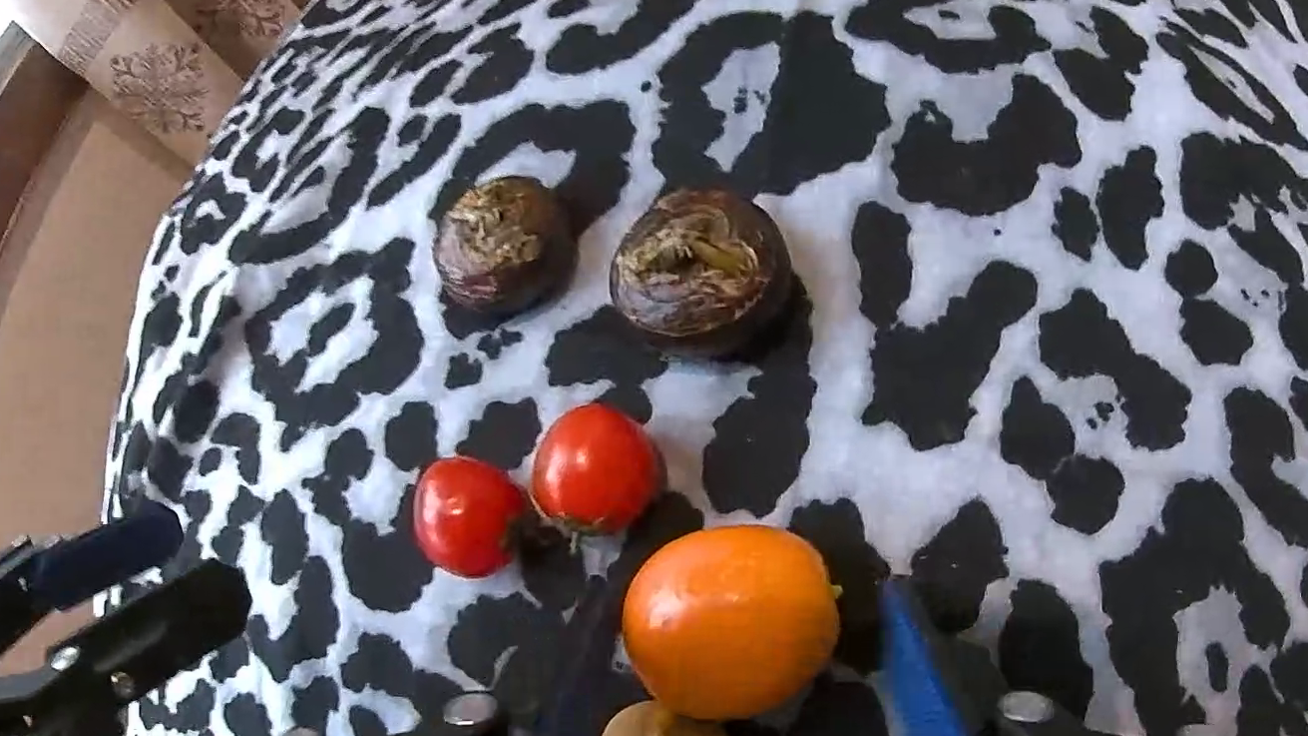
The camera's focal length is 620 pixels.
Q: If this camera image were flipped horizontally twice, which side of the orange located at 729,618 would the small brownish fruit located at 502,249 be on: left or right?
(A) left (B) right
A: (A) left
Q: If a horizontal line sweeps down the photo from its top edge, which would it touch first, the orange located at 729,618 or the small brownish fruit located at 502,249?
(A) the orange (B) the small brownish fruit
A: (B) the small brownish fruit
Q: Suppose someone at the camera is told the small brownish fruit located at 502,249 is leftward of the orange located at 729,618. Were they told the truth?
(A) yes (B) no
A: (A) yes
